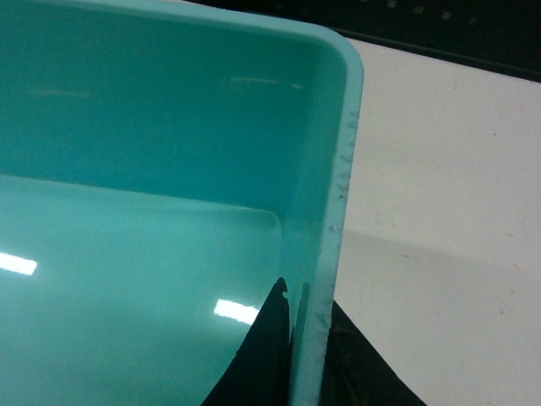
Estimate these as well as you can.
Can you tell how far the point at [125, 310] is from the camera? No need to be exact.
6in
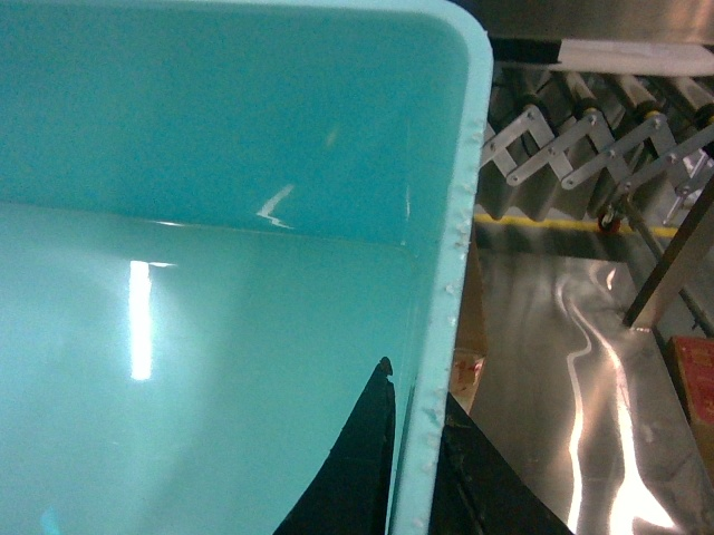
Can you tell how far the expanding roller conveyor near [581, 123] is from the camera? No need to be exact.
33in
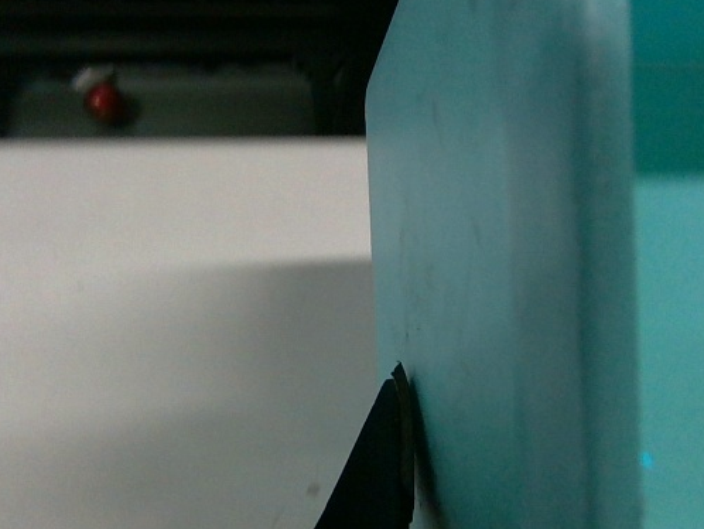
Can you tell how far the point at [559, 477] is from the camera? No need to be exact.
2in
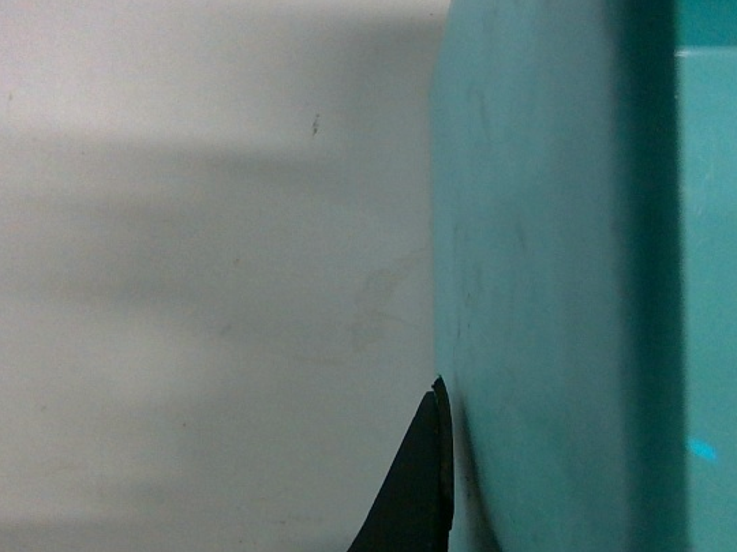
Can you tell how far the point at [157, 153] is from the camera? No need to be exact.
5in
